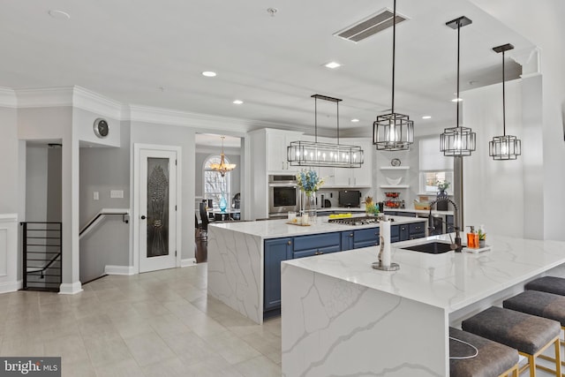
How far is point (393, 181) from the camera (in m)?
7.789
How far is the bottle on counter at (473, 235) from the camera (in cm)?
265.4
